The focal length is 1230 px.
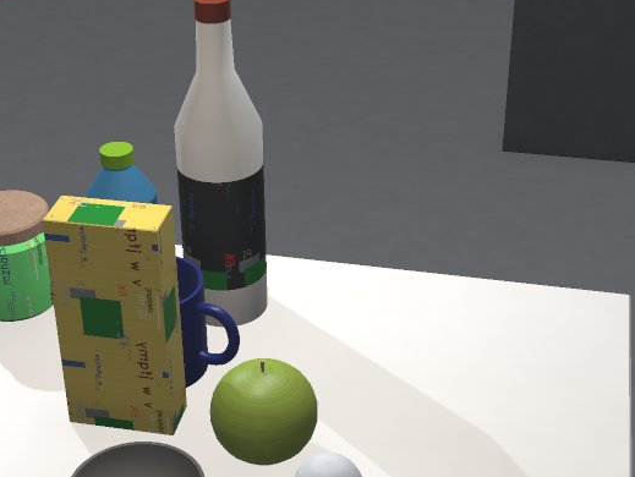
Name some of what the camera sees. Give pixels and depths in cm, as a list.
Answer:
- box (118, 312): 93.6 cm
- jar (5, 256): 108.6 cm

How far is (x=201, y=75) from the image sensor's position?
1021 mm

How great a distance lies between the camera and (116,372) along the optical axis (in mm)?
967

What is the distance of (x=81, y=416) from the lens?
0.998 m

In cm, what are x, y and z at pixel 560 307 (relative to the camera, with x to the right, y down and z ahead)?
(22.5, 6.4, 114.7)

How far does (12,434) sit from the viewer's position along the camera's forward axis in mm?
991

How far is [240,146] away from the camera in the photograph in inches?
40.65

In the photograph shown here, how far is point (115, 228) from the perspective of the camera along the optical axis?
2.939ft

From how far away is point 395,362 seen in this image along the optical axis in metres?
1.075

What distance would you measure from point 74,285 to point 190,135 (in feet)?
0.580

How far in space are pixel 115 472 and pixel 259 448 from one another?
11.3 centimetres

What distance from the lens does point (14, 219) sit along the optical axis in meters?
1.098

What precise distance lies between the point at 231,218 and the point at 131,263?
0.560 ft

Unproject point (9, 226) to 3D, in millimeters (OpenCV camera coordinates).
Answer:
(-275, -10, 1087)
